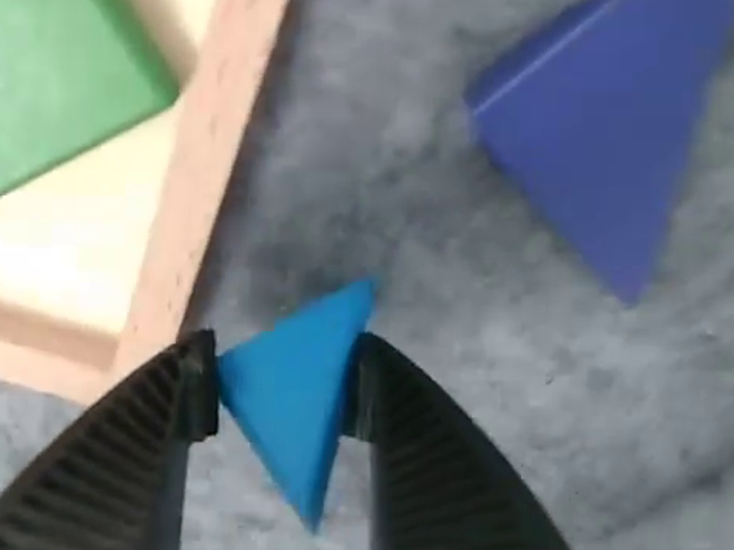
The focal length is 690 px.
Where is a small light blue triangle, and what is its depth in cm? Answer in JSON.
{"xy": [292, 392], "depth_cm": 11.5}
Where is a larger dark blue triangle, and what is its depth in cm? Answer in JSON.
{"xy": [616, 145], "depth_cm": 10.4}
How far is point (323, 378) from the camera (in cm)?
11.5
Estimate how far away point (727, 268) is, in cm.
12.3
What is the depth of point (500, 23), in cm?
10.4
